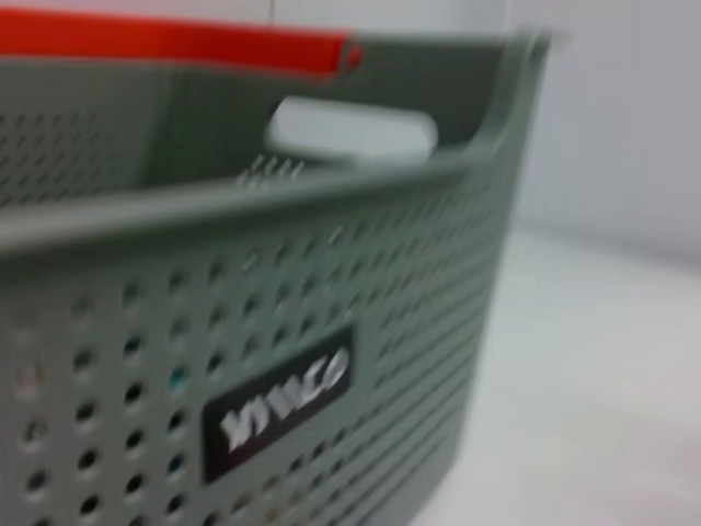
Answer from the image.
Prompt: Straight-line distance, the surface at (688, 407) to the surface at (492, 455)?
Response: 5.9 inches

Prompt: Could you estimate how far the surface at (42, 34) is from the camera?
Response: 13.7 inches

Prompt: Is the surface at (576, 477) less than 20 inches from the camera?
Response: yes

